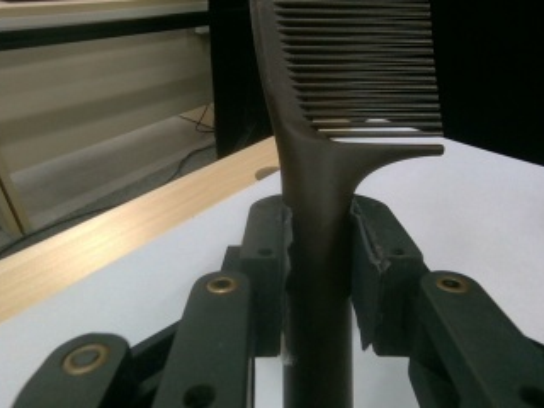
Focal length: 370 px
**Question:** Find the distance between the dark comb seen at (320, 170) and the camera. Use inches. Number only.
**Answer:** 3.2

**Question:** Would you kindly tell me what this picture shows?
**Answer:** A dark comb is held upright by its handle between the two jaws of a dark gripper, above a white surface.

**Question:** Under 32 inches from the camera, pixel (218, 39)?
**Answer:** no

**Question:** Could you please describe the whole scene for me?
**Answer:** In the foreground, a dark gripper with brass-coloured pivots holds a dark comb upright, with its teeth pointing to the right. Below is a white surface with a light wooden strip along its left side. Further back there are pale panels and a thin dark cable on the left, and a black area behind the comb.

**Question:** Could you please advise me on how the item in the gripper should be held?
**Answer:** Grip it firmly by its smooth handle and avoid pressing on the thin teeth, which could bend or snap.

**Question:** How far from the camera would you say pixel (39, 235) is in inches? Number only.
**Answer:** 53.3

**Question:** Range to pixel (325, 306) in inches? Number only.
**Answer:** 3.3

